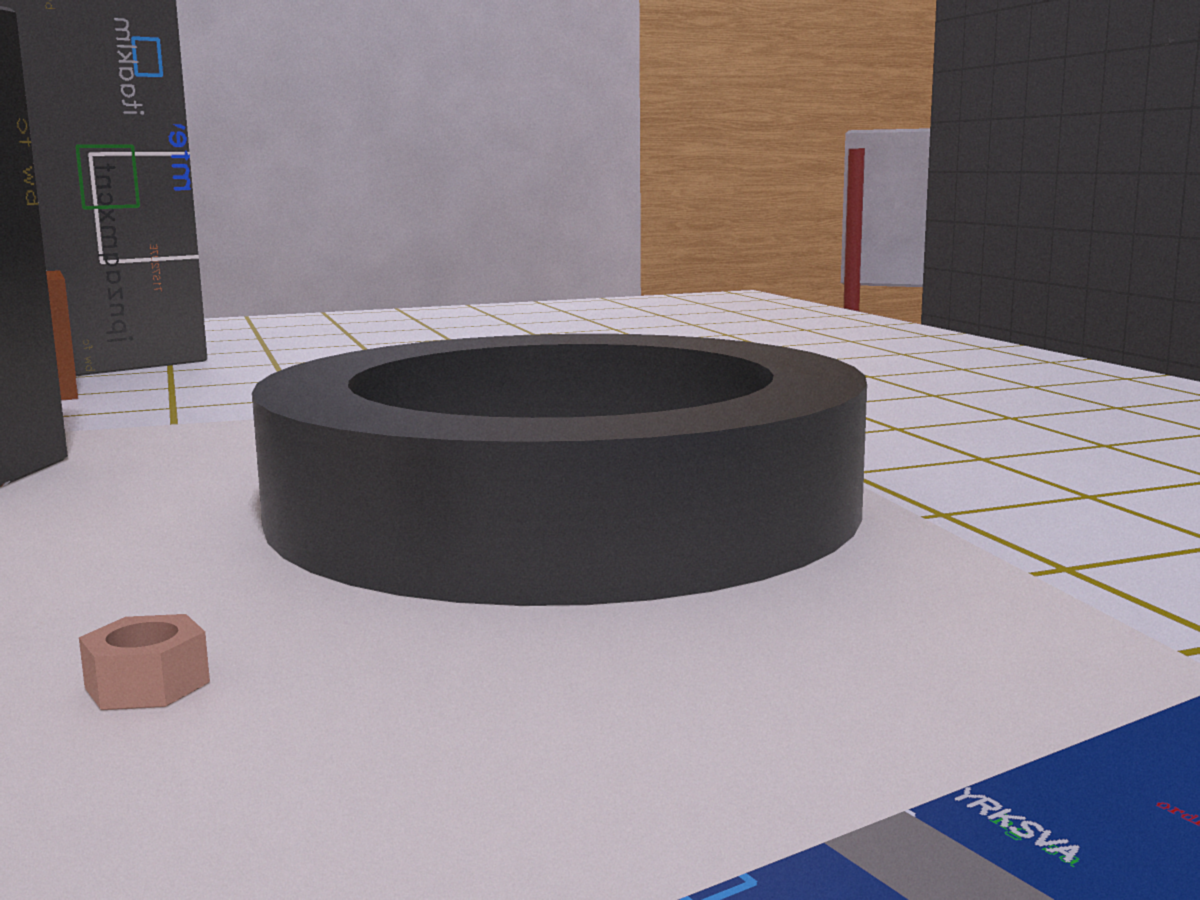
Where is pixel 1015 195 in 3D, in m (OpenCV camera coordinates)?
(0.197, -0.120, 0.577)

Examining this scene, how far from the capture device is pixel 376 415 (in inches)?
7.35

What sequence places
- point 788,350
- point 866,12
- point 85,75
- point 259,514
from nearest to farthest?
1. point 259,514
2. point 788,350
3. point 85,75
4. point 866,12

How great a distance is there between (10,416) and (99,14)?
17.9cm

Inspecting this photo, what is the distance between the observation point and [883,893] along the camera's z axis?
81mm

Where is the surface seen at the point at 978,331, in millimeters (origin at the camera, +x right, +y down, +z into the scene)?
(190, -60, 613)

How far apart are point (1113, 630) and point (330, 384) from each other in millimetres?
131

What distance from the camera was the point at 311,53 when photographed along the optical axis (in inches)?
27.10

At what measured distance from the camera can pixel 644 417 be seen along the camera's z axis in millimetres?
183

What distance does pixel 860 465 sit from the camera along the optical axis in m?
0.205

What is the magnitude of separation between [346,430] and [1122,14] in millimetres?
450

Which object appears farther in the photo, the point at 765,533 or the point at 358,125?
the point at 358,125

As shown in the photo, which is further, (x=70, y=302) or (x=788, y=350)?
(x=70, y=302)

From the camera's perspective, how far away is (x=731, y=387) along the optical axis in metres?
0.240

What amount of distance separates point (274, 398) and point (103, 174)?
8.48 inches

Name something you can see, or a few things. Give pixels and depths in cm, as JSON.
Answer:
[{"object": "nut", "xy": [145, 666], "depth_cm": 14.1}]

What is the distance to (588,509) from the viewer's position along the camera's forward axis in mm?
170

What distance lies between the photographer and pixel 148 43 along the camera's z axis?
378mm
